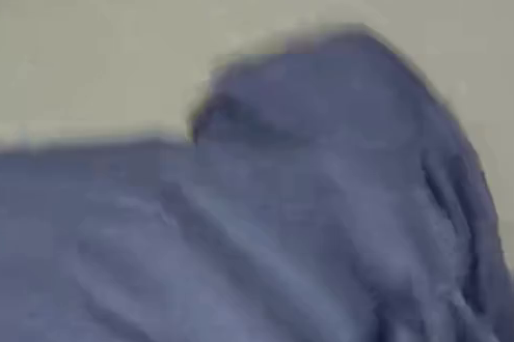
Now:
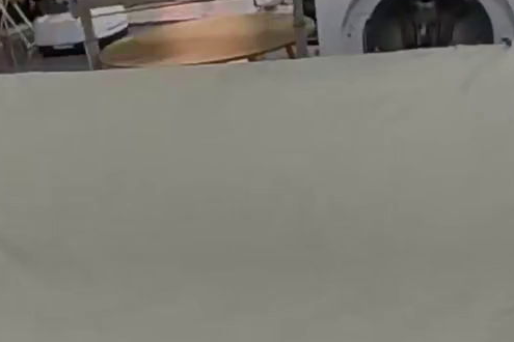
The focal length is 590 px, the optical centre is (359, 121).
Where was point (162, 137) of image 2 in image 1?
[66, 12]
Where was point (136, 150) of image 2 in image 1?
[40, 27]
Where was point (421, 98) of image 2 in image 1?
out of view
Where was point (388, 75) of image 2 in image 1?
out of view
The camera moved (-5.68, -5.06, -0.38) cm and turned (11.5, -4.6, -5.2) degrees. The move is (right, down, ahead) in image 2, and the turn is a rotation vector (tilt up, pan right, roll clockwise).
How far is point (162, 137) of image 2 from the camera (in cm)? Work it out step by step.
Same point in image 1: (66, 12)
Lens distortion: too large to triangulate
Depth by eye ≈ 76.8 cm
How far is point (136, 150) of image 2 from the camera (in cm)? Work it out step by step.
Same point in image 1: (40, 27)
Lens distortion: too large to triangulate
Depth by eye ≈ 72.6 cm
